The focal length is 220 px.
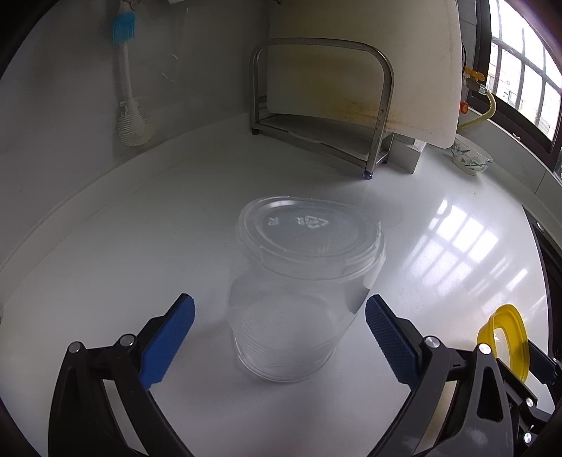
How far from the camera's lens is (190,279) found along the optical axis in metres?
0.15

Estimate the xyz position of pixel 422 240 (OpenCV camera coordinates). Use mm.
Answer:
(145, 5, 187)

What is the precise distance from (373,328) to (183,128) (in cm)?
31.4

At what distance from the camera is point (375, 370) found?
10.9cm

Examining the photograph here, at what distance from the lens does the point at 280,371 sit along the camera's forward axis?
0.11 meters

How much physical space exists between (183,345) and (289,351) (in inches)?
2.72

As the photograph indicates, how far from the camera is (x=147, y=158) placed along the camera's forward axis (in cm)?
23.3

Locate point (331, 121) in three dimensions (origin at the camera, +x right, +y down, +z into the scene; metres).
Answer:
(0.078, -0.175, 0.291)

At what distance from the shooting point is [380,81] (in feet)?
0.56

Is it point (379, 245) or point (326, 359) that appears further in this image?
point (379, 245)

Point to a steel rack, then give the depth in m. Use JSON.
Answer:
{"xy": [382, 105], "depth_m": 0.185}

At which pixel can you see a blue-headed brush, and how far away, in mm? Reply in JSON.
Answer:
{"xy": [128, 105], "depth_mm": 170}

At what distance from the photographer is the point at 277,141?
323 millimetres

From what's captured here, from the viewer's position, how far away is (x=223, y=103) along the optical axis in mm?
278

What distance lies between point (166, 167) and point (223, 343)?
24.9 cm

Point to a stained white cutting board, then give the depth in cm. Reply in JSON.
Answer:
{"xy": [369, 70], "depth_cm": 17.1}

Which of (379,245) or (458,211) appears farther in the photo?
(458,211)

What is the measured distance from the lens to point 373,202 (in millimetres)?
224

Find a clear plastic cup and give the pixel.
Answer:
[301, 281]

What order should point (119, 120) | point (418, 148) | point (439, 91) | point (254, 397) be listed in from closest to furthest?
point (254, 397), point (439, 91), point (119, 120), point (418, 148)

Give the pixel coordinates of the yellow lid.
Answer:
(519, 337)

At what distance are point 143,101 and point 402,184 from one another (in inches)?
14.03

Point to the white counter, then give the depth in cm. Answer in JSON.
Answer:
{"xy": [140, 246], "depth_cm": 17.2}
